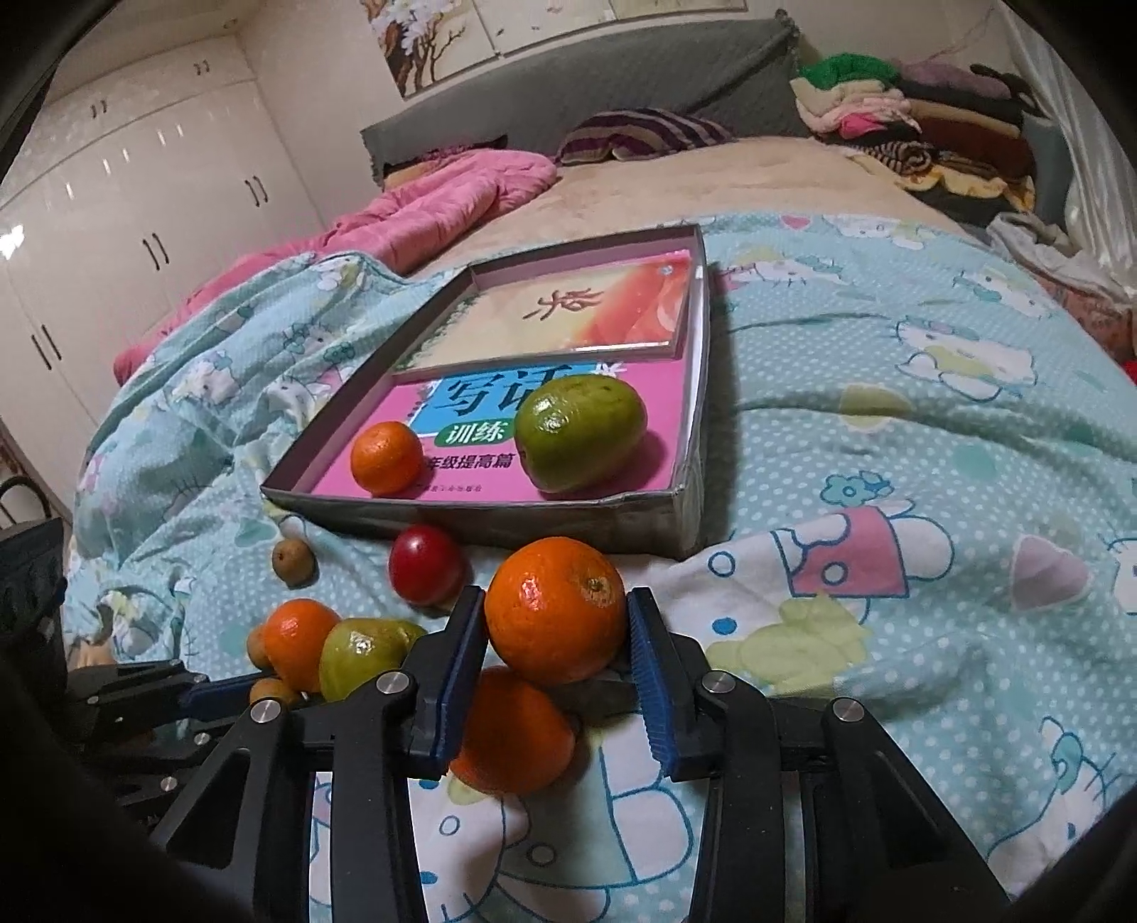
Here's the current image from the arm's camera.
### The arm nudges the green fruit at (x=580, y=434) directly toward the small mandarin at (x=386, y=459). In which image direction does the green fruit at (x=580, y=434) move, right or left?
left

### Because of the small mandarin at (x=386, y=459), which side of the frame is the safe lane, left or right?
right

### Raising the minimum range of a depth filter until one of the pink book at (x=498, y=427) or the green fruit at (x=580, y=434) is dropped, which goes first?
the green fruit

